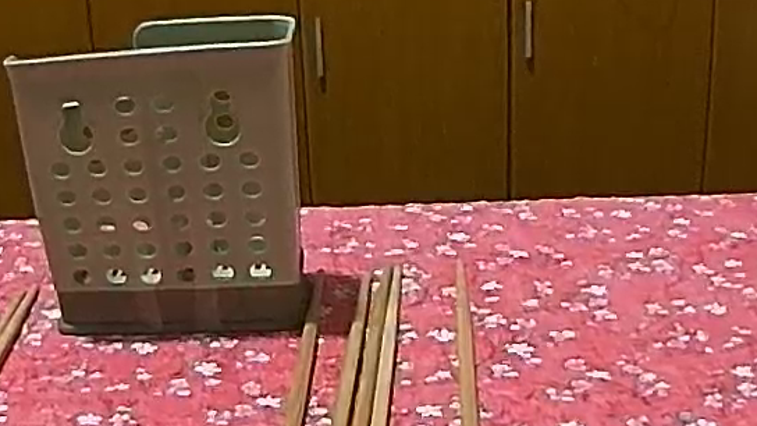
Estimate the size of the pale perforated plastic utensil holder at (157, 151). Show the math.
Physical span: about 15.4 cm
Opposite edges: (149, 23), (162, 332)
Span in the image = sqrt((162 - 149)^2 + (332 - 23)^2) = 309 px
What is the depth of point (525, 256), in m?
0.49
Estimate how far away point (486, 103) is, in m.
1.57
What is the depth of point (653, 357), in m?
0.38
